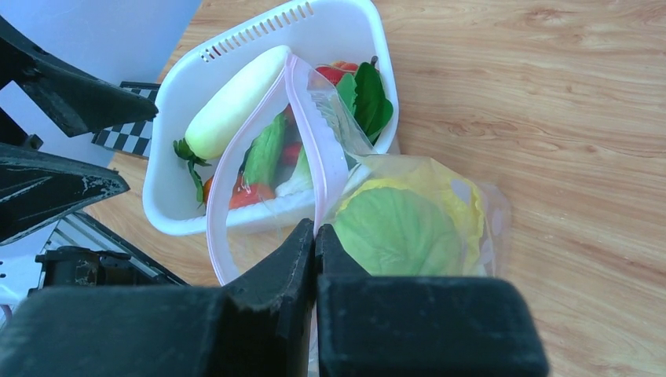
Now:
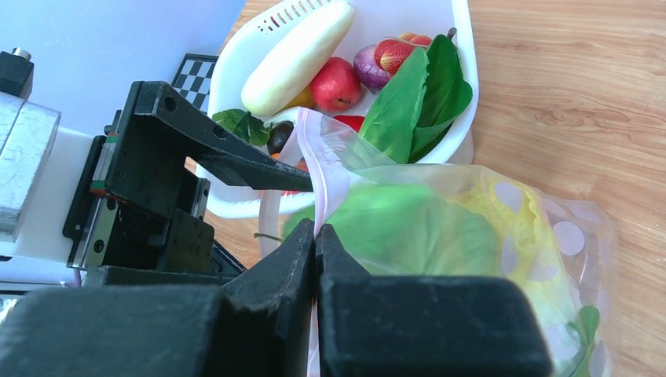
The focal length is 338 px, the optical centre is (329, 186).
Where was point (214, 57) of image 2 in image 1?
[154, 85]
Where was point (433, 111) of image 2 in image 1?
[365, 126]
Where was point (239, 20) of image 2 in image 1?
[177, 48]
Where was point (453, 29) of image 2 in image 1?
[375, 57]
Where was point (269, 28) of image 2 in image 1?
[211, 56]
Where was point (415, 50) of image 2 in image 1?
[345, 75]
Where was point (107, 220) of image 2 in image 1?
moved
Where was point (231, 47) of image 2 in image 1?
[172, 74]
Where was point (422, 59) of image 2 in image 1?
[351, 82]
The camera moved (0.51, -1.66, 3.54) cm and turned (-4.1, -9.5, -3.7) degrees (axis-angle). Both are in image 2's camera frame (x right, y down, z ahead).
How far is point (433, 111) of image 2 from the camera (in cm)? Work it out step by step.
In image 1: (365, 126)
Lens distortion: small
Without the rotation = (365, 126) rotated by (4.1, 9.5, 3.7) degrees = (429, 103)
Shift in y = 103 - 111 = -8 px, too small to triangulate
Depth by eye ~ 26.6 cm
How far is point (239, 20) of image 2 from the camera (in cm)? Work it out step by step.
In image 1: (177, 48)
Lens distortion: small
Without the rotation = (177, 48) rotated by (4.1, 9.5, 3.7) degrees = (246, 20)
Shift in x = 246 - 239 = 7 px, too small to triangulate
Depth by eye ~ 78.5 cm
